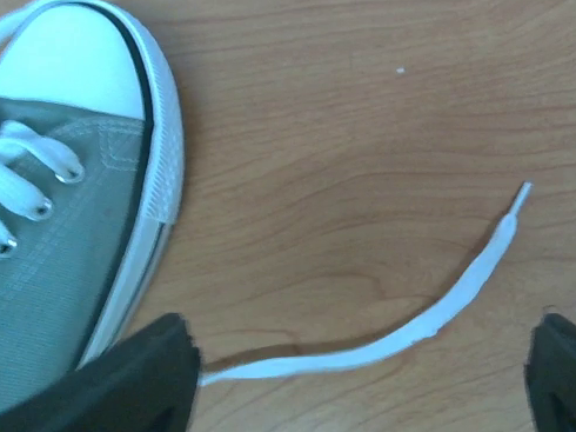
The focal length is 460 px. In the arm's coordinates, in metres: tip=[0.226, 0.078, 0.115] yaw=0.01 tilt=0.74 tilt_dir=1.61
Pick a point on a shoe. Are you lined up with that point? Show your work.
Shoe: pixel (82, 139)
Spot straight below the gripper: (369, 326)
Error right in the image ≈ -0.107 m
Error up in the image ≈ 0.067 m
Image right, in the arm's axes = (cos(yaw), sin(yaw)) = (cos(0.01), sin(0.01)) = (1.000, 0.010)
Image up, in the arm's axes = (-sin(yaw), cos(yaw)) = (-0.010, 1.000)
Move = error right × image right + error up × image up = -0.107 × (1.000, 0.010) + 0.067 × (-0.010, 1.000) = (-0.108, 0.066) m
Goal = tip + move = (0.226, 0.078) + (-0.108, 0.066) = (0.118, 0.144) m
Distance to move = √((-0.108)² + 0.066²) = 0.127 m
Lined up (within 0.02 m)? 0.127 ≥ 0.02, so no
